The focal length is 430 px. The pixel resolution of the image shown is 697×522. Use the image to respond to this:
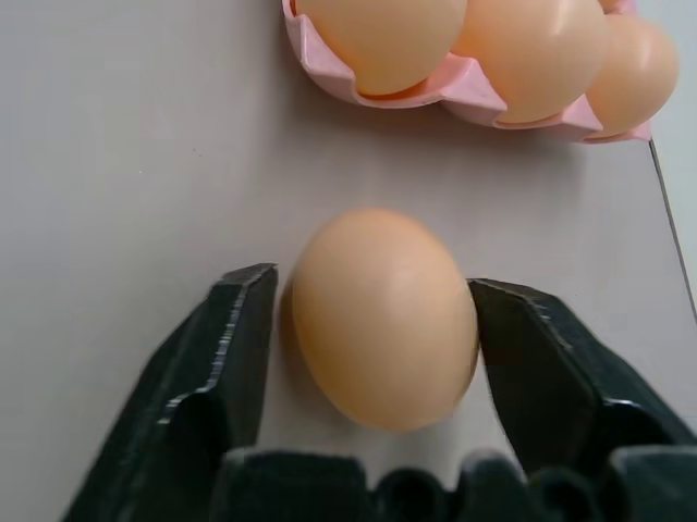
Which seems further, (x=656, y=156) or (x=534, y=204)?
(x=656, y=156)

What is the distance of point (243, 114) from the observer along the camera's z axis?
0.11 meters

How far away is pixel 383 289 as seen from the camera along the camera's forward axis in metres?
0.08

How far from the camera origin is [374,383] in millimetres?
81

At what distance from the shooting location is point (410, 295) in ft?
0.27

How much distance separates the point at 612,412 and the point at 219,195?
8.5 centimetres

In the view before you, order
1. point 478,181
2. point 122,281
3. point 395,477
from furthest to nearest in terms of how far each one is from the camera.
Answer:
point 478,181, point 122,281, point 395,477

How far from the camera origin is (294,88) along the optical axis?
0.11 meters

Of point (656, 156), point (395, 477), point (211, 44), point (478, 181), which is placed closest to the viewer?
point (395, 477)

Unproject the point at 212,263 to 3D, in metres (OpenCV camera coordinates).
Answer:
(-0.028, 0.001, 0.093)

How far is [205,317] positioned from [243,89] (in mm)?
62

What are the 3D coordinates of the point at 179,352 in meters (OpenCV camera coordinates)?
(-0.025, 0.014, 0.066)

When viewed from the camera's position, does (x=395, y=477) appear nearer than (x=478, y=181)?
Yes

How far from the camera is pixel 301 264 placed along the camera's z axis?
0.305 ft

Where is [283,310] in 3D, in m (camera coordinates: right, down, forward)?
(-0.014, 0.012, 0.103)

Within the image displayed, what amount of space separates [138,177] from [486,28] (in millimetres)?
91

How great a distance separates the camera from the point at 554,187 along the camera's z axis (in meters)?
0.16

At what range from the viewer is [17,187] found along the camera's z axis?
8.0 centimetres

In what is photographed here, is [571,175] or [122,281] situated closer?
[122,281]

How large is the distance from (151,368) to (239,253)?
0.04m

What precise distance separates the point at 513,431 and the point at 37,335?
0.09 meters

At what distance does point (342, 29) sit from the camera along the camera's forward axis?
8.8 cm

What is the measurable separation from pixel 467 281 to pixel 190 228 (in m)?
0.07
